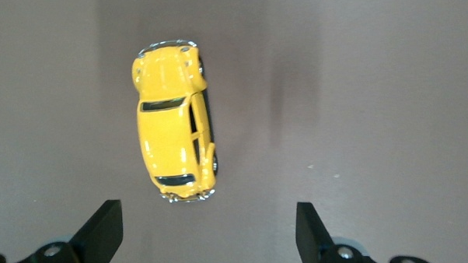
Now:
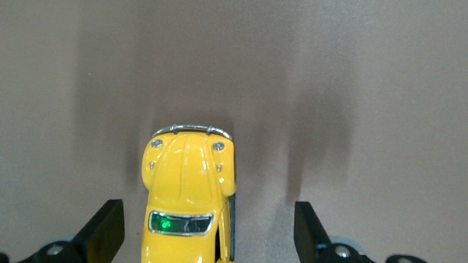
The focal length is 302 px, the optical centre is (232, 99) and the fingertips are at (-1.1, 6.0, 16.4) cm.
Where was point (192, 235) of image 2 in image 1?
[170, 109]
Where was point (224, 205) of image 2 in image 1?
[195, 93]
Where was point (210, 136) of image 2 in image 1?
[180, 46]
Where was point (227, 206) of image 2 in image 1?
[200, 97]
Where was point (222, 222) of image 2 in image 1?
[195, 104]
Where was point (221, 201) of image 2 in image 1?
[192, 88]
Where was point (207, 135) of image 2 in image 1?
[178, 46]
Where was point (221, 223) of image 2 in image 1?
[193, 104]
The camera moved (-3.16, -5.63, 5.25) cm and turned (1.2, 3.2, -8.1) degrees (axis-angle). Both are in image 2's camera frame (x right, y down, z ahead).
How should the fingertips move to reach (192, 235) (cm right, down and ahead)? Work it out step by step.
In image 1: (170, 109)
Lens distortion: small
Corrected for the turn = (170, 109) rotated by (-1.2, -3.2, 8.1) degrees = (151, 105)
Disparity in y = 105 - 235 = -130 px
Pixels from centre = 105 - 99 = 6 px
Depth = (focal length * move down - pixels from centre * move ahead) / disparity = (302 * (-5.63) - 6 * 5.25) / (-130) = (-1700.26 - 31.5) / (-130) = -1731.76 / (-130) = 13.3 cm
Right of the camera = (x - centre x) * depth / focal length = (192 - 232) * 13.3 / 302 = -1.8 cm
Down from the camera = (y - centre y) * depth / focal length = (235 - 99) * 13.3 / 302 = 6.0 cm
From the fingertips = (right, down, depth) - fingertips = (-1.8, 6.0, 13.3) - (-1.1, 6.0, 16.4) = (-0.7, 0.0, -3.1) cm
If I closed now, would that point be between the fingertips? maybe
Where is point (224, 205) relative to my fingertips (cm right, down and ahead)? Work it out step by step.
In image 1: (195, 93)
Lens distortion: small
Corrected for the turn = (195, 93) rotated by (-1.2, -3.2, 8.1) degrees = (179, 93)
Disparity in y = 93 - 205 = -112 px
Pixels from centre = 93 - 99 = -6 px
Depth = (focal length * move down - pixels from centre * move ahead) / disparity = (302 * (-5.63) - (-6) * 5.25) / (-112) = (-1700.26 - (-31.5)) / (-112) = -1668.76 / (-112) = 14.9 cm
Right of the camera = (x - centre x) * depth / focal length = (224 - 232) * 14.9 / 302 = -0.4 cm
Down from the camera = (y - centre y) * depth / focal length = (205 - 99) * 14.9 / 302 = 5.2 cm
From the fingertips = (right, down, depth) - fingertips = (-0.4, 5.2, 14.9) - (-1.1, 6.0, 16.4) = (0.7, -0.8, -1.5) cm
If I closed now, would that point be between the fingertips? yes
